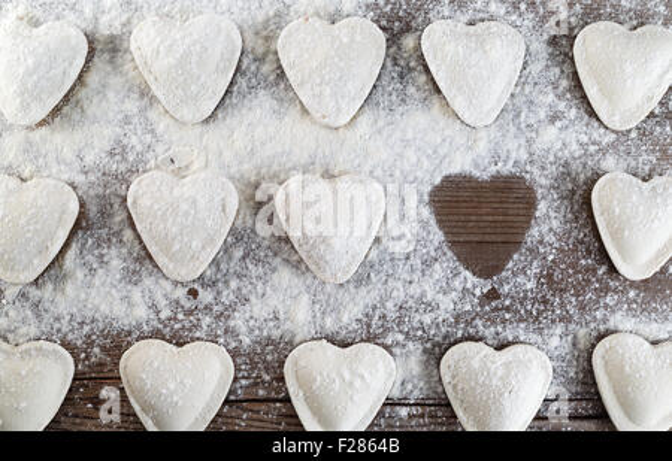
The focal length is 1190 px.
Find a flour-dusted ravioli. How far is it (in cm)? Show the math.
Location: (182, 218)
Opposite edges: (176, 175), (188, 279)
Size in pixels = √((188 − 176)² + (279 − 175)²) = 105 px
True size ≈ 4.7 cm
Depth = focal length × true size ÷ size in pixels = 1190 × 4.7 ÷ 105 = 53.3 cm
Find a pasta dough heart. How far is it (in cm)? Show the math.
Location: (176, 384)
Opposite edges: (121, 379), (229, 385)
Size in pixels = √((229 − 121)² + (385 − 379)²) = 108 px
True size ≈ 4.7 cm
Depth = focal length × true size ÷ size in pixels = 1190 × 4.7 ÷ 108 = 51.8 cm
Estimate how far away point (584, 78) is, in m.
0.543
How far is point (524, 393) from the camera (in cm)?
52.7
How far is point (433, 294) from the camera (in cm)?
53.8
